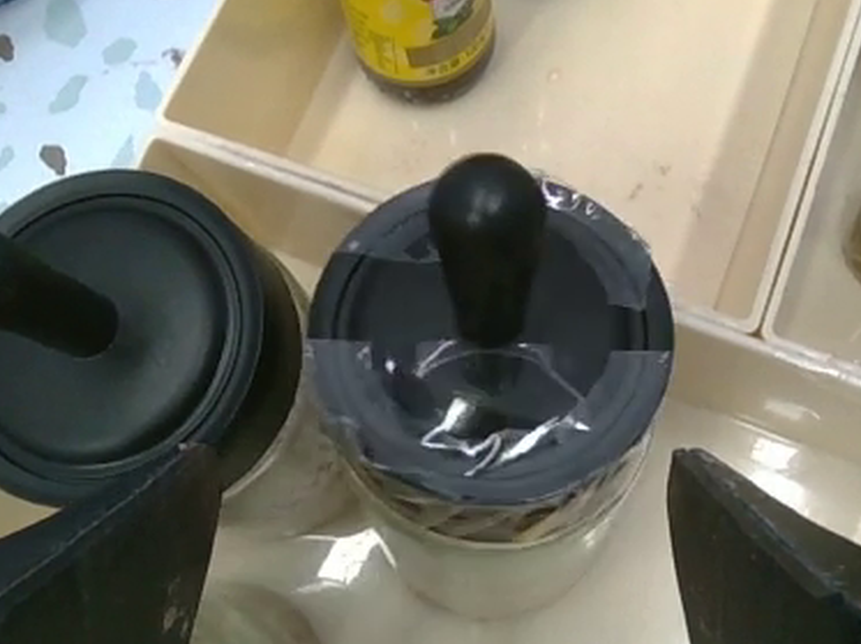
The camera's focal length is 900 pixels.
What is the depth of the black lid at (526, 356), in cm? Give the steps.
Actual size ≈ 5.2 cm
Opposite edges: (331, 262), (654, 417)
Apparent size = √((654 − 331)² + (417 − 262)²) = 358 px
Depth = focal length × actual size / apparent size = 900 × 5.2 / 358 = 13.1 cm
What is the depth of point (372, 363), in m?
0.128
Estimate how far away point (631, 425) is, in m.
0.125
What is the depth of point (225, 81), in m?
0.235
